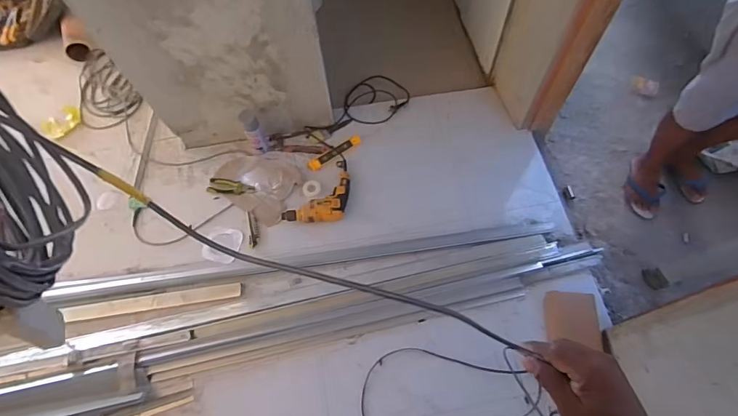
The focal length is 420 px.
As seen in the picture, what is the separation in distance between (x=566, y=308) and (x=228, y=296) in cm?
109.9

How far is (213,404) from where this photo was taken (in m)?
1.346

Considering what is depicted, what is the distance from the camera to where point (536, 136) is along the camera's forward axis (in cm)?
165.7

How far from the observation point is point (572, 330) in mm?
1312

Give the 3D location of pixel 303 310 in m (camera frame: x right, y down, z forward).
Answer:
(-0.219, 0.347, 1.434)

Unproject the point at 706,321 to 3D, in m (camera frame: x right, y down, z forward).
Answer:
(0.746, 0.250, 0.940)

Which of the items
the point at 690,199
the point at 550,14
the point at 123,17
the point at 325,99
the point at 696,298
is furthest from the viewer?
the point at 690,199

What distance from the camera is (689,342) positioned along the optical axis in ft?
3.290

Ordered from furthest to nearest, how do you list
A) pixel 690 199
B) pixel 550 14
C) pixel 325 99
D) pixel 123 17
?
pixel 690 199
pixel 325 99
pixel 550 14
pixel 123 17

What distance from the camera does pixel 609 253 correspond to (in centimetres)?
159.4

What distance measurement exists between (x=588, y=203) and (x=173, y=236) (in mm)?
1601

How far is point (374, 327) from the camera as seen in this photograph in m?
1.391

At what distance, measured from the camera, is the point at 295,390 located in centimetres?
136.3

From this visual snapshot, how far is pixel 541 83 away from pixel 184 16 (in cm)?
117.1

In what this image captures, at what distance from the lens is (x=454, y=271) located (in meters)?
1.458

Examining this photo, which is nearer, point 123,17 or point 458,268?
point 123,17

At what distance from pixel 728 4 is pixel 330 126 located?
1265 millimetres

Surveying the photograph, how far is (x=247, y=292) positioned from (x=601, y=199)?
131.9 centimetres

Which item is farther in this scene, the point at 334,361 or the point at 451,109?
the point at 451,109

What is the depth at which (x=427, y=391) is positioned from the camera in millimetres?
1296

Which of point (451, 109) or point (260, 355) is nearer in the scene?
point (260, 355)

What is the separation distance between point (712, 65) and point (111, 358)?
2.009 m

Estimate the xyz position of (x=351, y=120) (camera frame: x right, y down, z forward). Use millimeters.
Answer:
(-74, -365, 1773)
